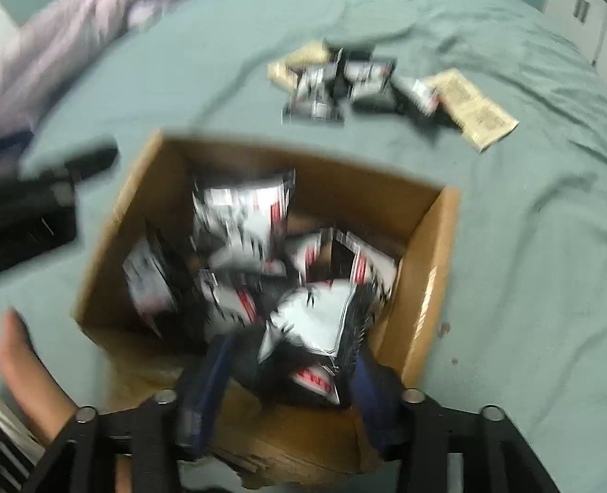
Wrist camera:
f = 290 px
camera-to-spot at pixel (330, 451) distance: 96 millimeters
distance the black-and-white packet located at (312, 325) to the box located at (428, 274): 52 millimeters
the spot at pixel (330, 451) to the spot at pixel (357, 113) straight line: 250 millimeters
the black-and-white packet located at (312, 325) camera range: 115 millimeters
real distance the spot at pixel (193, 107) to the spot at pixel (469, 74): 312 millimeters
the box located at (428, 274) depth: 109 millimeters
